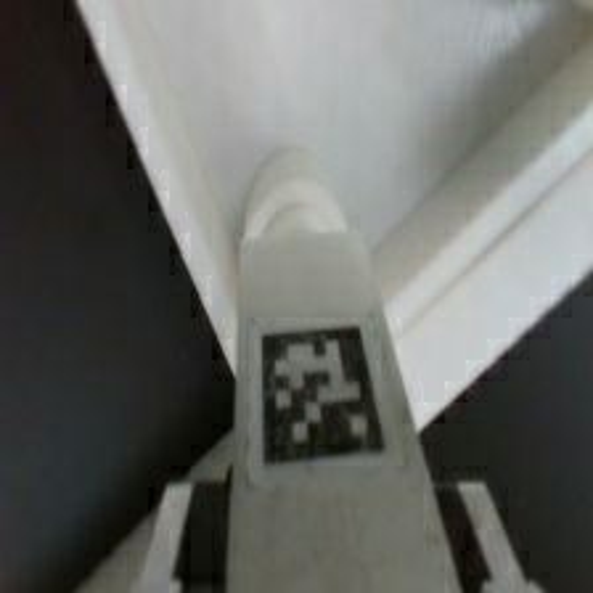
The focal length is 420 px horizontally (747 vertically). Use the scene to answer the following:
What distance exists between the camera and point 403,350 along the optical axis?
0.129m

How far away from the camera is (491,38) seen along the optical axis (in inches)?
5.39

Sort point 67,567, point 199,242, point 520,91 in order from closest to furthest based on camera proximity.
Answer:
point 199,242
point 520,91
point 67,567

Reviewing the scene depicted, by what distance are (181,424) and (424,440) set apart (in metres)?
0.097

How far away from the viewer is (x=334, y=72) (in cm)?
13.5

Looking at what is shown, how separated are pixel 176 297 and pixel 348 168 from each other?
66mm

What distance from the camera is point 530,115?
13.4cm

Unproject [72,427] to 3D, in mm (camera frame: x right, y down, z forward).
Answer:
(-84, 28, 155)

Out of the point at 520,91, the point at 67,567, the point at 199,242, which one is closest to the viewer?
the point at 199,242

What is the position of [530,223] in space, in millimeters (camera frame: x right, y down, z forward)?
(68, -11, 124)

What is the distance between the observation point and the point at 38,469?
15.8 cm

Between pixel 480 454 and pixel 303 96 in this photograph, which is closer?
pixel 303 96

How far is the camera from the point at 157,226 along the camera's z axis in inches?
5.60

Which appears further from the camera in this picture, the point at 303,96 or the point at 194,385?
the point at 194,385

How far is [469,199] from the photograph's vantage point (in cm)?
12.9

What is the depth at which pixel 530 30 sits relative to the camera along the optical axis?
0.137 meters

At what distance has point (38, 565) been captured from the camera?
0.166m

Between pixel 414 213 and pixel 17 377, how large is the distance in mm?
144

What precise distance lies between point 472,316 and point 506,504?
3.14 inches

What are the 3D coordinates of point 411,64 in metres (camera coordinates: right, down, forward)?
(0.036, -0.042, 0.136)

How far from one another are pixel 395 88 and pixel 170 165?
0.240ft

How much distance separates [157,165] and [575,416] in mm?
172

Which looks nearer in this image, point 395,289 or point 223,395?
point 395,289
